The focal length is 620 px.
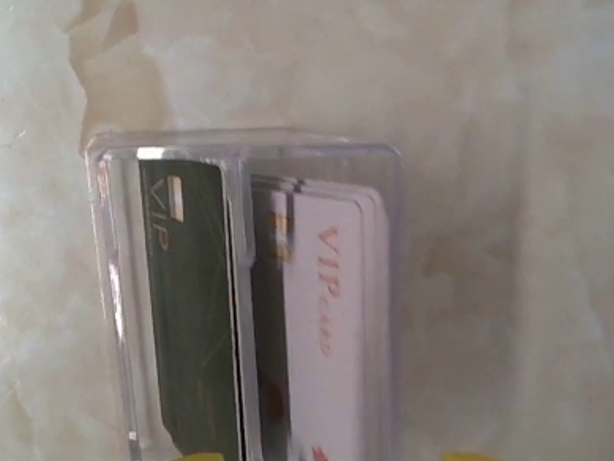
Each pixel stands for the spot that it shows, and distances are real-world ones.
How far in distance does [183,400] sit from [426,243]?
0.284 feet

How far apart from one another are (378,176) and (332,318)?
6.2cm

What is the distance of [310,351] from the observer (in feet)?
0.474

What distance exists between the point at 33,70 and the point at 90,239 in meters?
0.052

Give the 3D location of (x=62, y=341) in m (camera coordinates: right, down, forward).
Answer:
(-0.078, 0.036, 0.199)

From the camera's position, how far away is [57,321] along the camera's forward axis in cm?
19.7

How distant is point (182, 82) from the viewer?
0.184 m

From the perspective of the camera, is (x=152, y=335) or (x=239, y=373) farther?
(x=152, y=335)

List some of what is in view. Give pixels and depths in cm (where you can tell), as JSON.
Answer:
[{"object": "dark credit card", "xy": [194, 322], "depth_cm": 16.2}, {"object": "white VIP credit card", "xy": [344, 354], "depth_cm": 13.8}, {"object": "clear tray", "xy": [114, 321]}]

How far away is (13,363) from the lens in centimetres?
20.0

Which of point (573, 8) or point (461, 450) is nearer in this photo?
point (573, 8)

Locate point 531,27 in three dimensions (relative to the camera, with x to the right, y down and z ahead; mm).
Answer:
(66, -59, 181)

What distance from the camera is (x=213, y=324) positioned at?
0.501 ft

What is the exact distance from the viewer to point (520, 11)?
180mm

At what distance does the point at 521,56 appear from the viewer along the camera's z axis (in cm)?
18.3

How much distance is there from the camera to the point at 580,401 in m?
0.204

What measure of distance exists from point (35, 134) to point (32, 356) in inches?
2.76

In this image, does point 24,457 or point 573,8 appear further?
point 24,457
